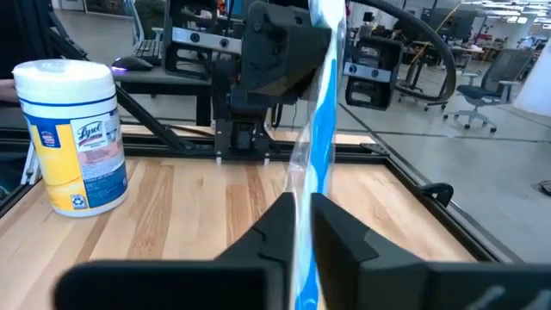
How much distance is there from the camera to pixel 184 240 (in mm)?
411

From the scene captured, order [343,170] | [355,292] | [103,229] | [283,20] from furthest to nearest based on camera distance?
1. [343,170]
2. [103,229]
3. [283,20]
4. [355,292]

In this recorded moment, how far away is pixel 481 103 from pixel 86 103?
16.007 feet

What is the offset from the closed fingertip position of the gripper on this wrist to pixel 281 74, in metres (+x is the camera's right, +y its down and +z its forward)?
(-0.007, -0.069, 0.064)

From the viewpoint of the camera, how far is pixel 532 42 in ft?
15.149

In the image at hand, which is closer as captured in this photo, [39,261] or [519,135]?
[39,261]

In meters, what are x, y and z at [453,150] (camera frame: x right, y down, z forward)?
(2.114, -0.075, 3.307)

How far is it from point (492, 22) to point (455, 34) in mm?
830

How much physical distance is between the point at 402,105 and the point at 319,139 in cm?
522.6

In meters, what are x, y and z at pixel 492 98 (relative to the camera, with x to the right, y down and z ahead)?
(3.043, -0.812, 3.883)

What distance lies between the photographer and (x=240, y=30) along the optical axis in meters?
0.206

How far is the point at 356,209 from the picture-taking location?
0.534 m

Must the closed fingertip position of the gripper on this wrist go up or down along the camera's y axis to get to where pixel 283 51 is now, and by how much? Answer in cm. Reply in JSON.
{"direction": "up", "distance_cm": 8.3}

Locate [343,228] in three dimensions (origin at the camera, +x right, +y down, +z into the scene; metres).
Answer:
(0.018, 0.019, 0.074)

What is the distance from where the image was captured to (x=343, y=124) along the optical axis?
11.750 ft

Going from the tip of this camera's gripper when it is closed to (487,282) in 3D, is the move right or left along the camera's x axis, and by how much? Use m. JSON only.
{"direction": "right", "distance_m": 0.016}

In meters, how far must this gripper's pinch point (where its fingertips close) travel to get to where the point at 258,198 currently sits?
0.422

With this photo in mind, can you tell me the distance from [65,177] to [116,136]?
0.086 m

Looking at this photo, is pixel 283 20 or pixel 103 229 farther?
pixel 103 229

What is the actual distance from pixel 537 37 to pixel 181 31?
6461 mm

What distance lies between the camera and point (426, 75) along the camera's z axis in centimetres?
537.1

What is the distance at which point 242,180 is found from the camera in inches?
22.59

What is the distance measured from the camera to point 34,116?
343mm

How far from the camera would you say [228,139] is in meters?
0.655

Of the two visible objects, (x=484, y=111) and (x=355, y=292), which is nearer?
(x=355, y=292)

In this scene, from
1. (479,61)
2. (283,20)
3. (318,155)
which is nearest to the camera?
(318,155)

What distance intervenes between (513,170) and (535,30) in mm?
3169
